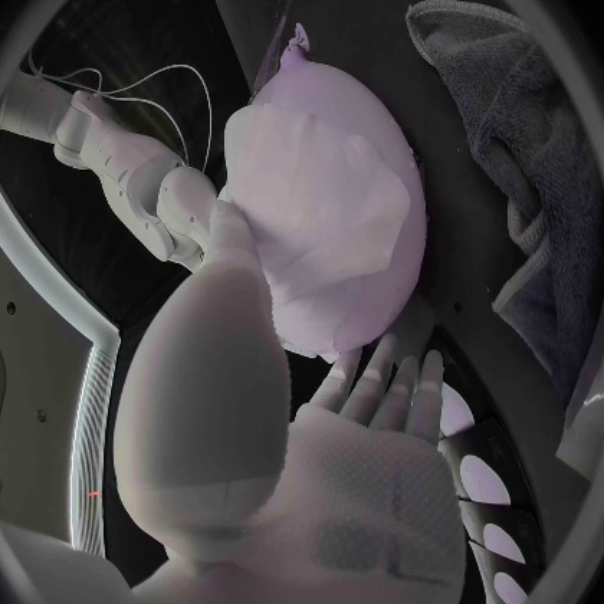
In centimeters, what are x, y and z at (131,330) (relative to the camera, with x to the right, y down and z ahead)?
(-134.8, 16.1, 117.4)

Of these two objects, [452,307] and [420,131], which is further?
[452,307]

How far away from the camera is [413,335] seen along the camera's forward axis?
8.30 inches

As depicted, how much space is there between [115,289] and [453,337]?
1.734 metres

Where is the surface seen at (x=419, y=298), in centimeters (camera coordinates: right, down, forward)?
(12.0, -0.4, 18.0)

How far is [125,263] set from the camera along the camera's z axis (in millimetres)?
963

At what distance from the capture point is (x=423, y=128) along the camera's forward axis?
9.8cm

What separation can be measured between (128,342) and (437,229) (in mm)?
1760

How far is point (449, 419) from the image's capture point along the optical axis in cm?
17.2

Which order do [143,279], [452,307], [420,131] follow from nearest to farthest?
[420,131], [452,307], [143,279]

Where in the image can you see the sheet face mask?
(319, 186)

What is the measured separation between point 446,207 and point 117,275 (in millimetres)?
1627

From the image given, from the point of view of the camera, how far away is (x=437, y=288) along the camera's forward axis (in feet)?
0.490

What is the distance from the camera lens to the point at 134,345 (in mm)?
1067

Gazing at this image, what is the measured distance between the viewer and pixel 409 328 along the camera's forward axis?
0.216 m

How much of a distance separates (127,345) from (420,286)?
1.749 m

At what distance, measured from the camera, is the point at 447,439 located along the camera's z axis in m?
0.180

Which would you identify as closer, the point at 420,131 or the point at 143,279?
the point at 420,131
